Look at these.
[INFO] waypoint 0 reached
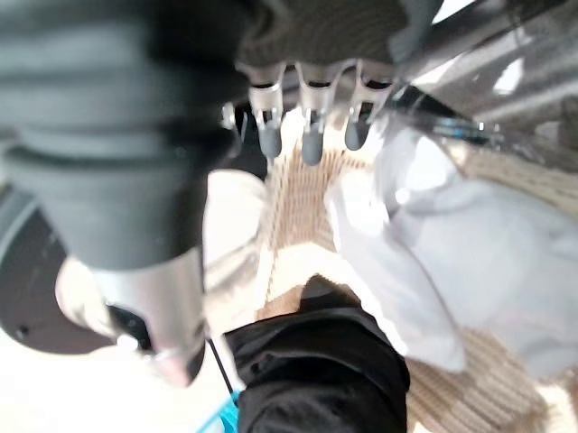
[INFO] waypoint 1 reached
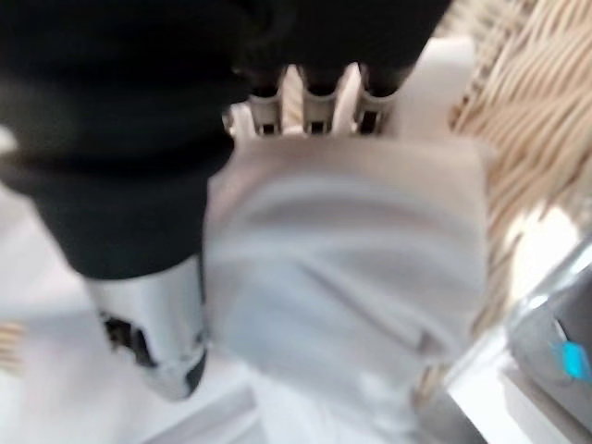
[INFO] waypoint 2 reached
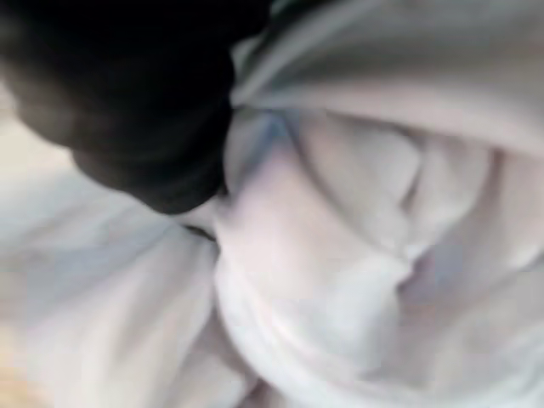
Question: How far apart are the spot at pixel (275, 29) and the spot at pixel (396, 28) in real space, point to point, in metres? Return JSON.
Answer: {"estimate_m": 0.036}

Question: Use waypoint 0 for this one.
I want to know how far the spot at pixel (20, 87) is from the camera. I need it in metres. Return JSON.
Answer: {"estimate_m": 0.043}

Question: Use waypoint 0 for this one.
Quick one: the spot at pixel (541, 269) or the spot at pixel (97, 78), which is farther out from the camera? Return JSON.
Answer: {"estimate": "spot at pixel (541, 269)"}

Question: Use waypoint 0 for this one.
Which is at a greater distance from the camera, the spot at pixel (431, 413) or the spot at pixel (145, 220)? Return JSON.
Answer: {"estimate": "spot at pixel (431, 413)"}

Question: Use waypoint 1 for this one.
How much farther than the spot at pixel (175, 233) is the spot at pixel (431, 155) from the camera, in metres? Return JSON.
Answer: {"estimate_m": 0.034}

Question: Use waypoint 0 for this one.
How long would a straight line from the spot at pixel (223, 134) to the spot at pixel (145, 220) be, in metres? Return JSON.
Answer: {"estimate_m": 0.025}

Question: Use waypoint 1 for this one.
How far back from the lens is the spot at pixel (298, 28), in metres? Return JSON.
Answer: {"estimate_m": 0.062}

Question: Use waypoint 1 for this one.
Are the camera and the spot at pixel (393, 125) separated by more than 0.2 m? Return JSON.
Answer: {"estimate": false}

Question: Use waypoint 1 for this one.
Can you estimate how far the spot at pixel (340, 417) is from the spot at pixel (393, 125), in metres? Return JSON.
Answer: {"estimate_m": 0.139}

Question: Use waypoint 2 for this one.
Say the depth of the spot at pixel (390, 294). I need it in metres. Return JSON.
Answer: {"estimate_m": 0.077}

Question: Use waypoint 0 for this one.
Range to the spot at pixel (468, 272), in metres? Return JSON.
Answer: {"estimate_m": 0.252}

